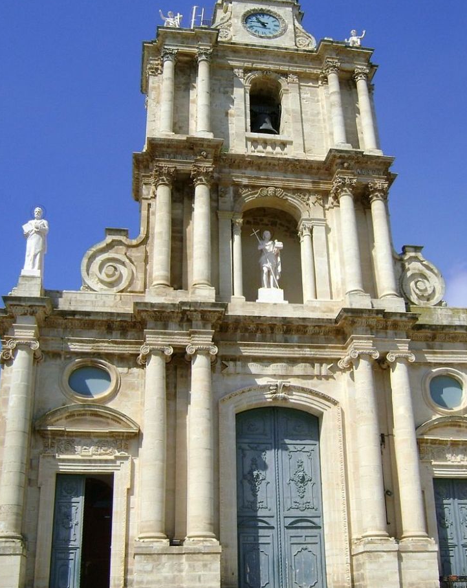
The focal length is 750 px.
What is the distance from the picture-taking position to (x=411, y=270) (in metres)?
22.6

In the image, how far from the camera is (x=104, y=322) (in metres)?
19.7

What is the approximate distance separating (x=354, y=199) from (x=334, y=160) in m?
1.32

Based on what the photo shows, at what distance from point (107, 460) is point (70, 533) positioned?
1.93m

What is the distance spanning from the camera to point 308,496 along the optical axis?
19223mm

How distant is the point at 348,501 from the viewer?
18910 mm

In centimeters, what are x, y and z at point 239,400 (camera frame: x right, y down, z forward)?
(16, 278, 1949)

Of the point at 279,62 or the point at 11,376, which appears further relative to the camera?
the point at 279,62

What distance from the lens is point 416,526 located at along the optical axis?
18.2 metres

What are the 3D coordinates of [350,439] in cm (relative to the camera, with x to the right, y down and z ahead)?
(308, 380, 1946)

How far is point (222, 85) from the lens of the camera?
24.2m

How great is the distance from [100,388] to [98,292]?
8.99ft

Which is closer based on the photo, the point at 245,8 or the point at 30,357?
the point at 30,357

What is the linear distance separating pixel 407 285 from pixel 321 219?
3224 mm

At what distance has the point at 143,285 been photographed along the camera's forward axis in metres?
21.2

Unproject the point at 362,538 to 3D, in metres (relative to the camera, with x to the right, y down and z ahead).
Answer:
(3.14, 5.94, 17.95)

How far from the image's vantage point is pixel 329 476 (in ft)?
63.2

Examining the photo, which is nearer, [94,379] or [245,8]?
[94,379]

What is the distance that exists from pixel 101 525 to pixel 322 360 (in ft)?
31.2

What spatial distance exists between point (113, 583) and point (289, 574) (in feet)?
14.2

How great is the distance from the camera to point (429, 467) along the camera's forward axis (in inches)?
775
